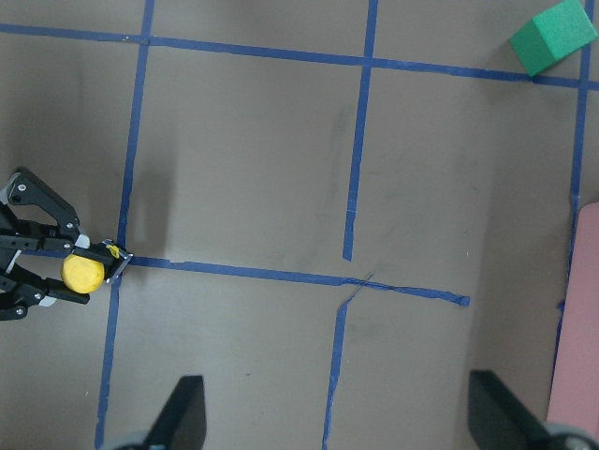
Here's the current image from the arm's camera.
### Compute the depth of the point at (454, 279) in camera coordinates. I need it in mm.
about 464 millimeters

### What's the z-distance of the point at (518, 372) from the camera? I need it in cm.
about 46.3 centimeters

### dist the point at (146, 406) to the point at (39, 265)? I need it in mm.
about 190 millimeters

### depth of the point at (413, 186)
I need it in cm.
about 46.5 centimeters

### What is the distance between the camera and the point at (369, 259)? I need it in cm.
about 46.5 centimeters

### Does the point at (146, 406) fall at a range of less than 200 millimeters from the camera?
no

